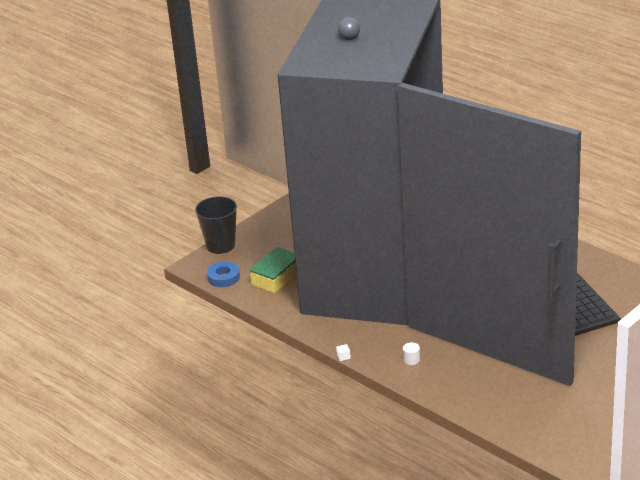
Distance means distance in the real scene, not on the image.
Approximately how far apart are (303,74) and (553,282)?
598 mm

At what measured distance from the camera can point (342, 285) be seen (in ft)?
10.058

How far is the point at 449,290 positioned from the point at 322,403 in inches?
43.79

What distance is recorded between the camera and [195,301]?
14.430 feet

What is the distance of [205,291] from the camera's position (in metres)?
3.230

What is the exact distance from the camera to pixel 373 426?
3.892m

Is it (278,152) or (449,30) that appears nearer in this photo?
(278,152)

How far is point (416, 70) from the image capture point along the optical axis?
124.67 inches

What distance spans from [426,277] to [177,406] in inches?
49.24

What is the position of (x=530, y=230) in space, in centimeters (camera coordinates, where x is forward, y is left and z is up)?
(274.7, -38.0, 1.7)

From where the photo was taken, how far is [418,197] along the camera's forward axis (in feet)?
9.424

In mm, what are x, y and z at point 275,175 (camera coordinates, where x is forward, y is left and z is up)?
(4909, 143, 208)

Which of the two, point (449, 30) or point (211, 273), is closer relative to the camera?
point (211, 273)

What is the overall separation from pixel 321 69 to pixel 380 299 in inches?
19.90

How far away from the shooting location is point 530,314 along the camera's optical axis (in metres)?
2.851

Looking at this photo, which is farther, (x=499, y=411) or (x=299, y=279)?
(x=299, y=279)

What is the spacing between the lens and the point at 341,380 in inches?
159.63
